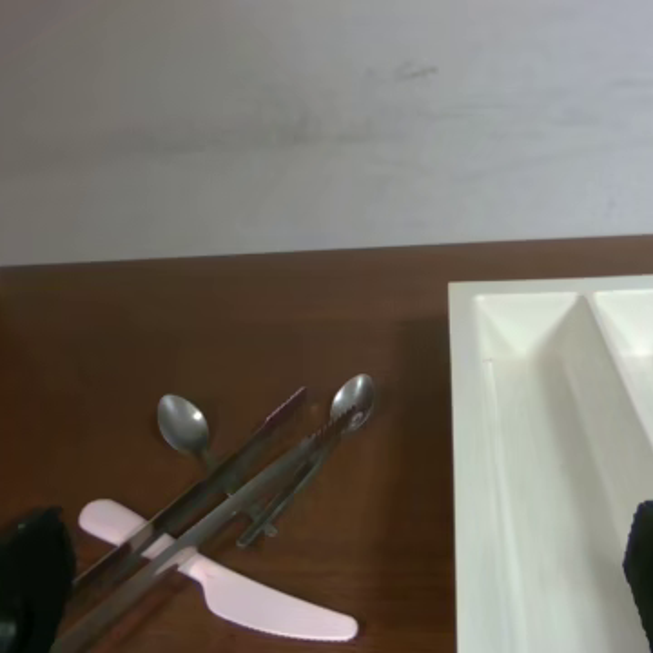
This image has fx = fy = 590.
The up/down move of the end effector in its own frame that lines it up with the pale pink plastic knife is 6 inches down.
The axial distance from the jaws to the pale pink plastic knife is 5 inches.
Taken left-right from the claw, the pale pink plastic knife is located 2 inches left.
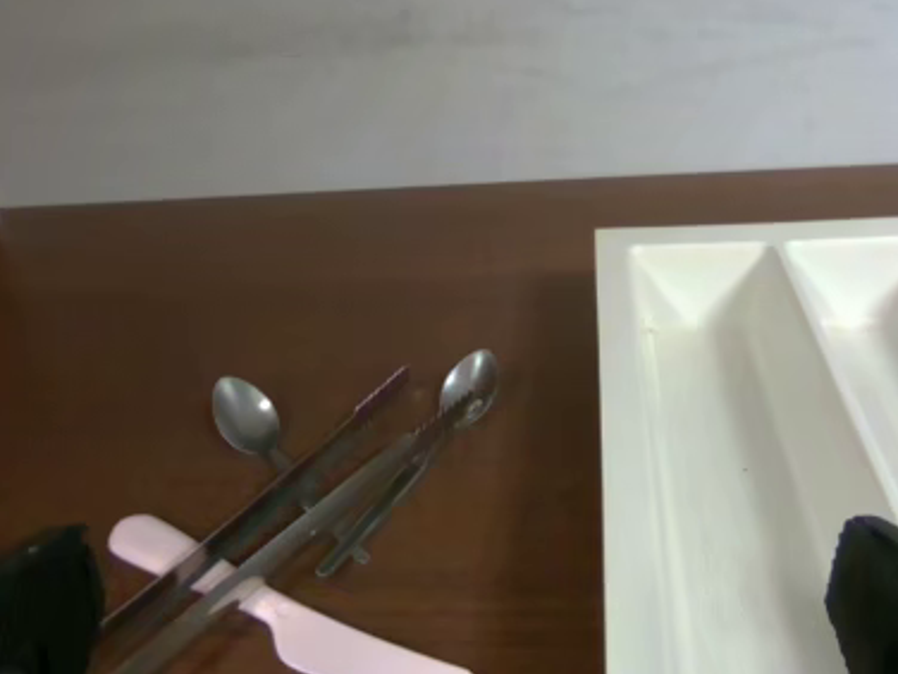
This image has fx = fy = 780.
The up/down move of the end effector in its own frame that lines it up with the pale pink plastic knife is 6 inches down.
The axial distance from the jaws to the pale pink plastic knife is 5 inches.
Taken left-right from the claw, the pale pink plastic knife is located 2 inches left.
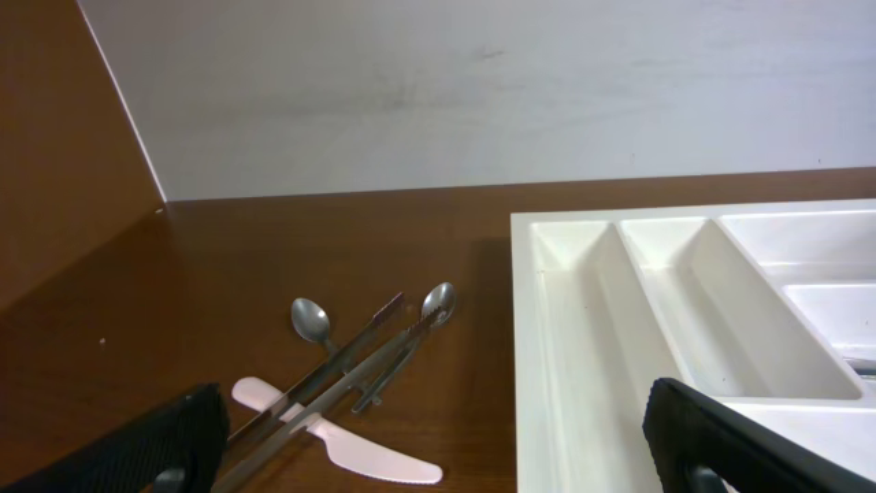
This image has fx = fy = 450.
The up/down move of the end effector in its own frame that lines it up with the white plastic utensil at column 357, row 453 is 6 inches down.
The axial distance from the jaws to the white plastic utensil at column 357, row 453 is 5 inches.
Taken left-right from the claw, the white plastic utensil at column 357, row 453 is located 2 inches left.
